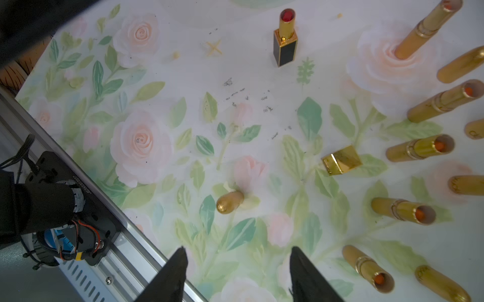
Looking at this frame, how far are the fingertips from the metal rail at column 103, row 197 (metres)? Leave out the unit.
0.269
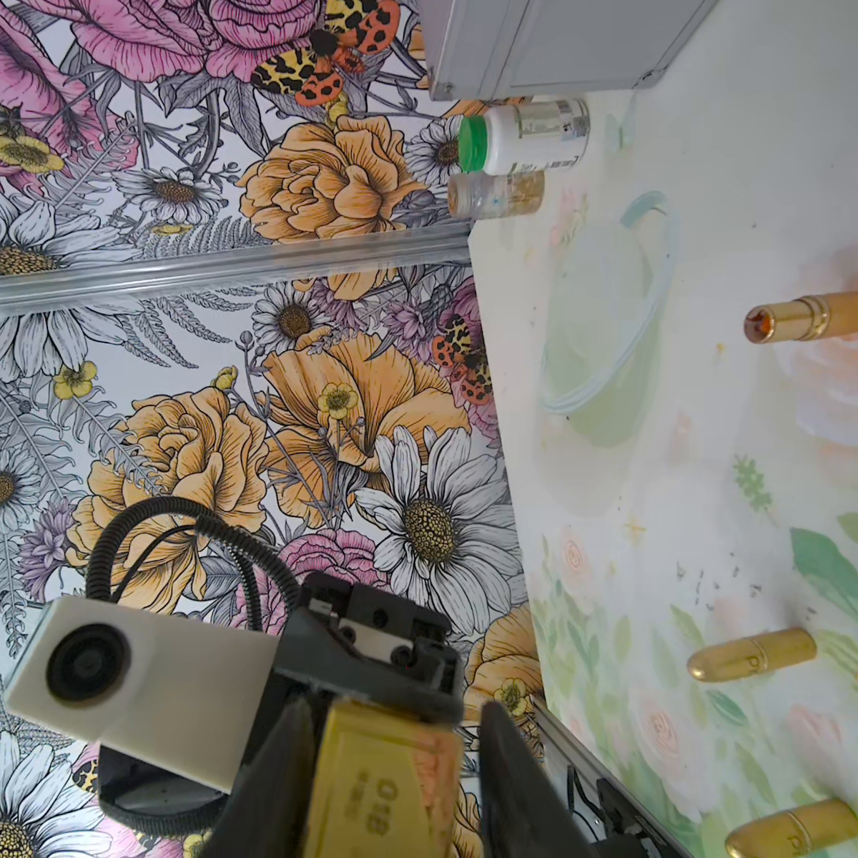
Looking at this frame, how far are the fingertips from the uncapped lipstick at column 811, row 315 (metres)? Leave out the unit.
0.252
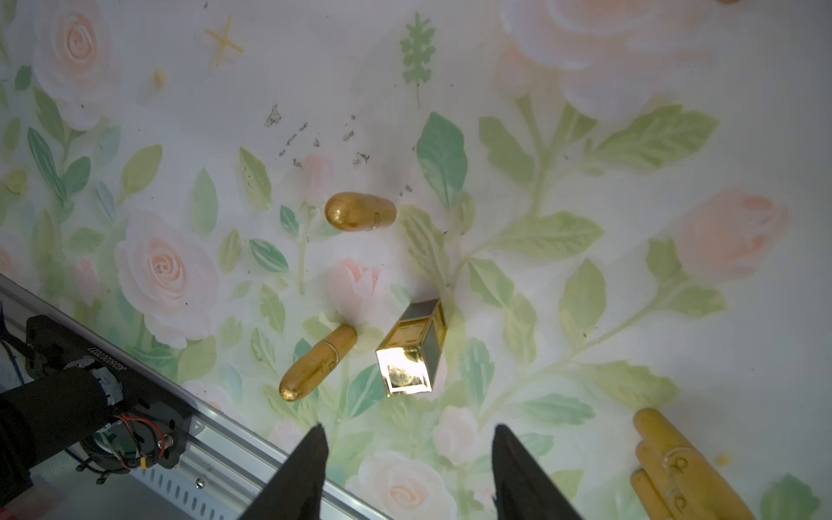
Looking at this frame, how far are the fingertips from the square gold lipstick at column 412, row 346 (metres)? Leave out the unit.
0.044
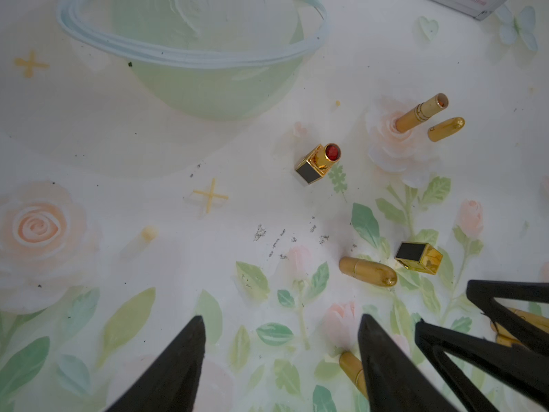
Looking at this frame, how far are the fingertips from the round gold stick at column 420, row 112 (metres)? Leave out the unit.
0.265
